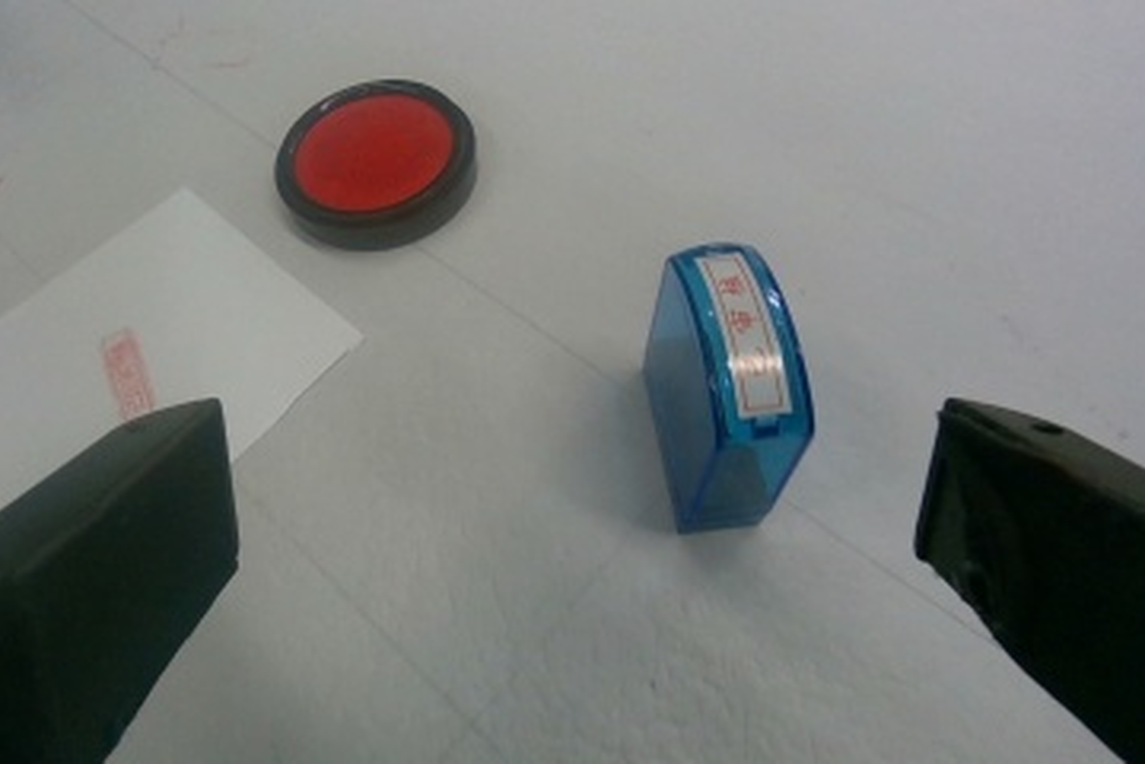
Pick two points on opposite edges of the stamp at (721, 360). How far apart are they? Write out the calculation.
Actual size: about 6.7 cm
Edge pixels: (696, 247), (757, 520)
Apparent size = sqrt((757 - 696)^2 + (520 - 247)^2) = 280 px
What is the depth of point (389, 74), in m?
0.274
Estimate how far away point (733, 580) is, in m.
0.169
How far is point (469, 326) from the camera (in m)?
0.212
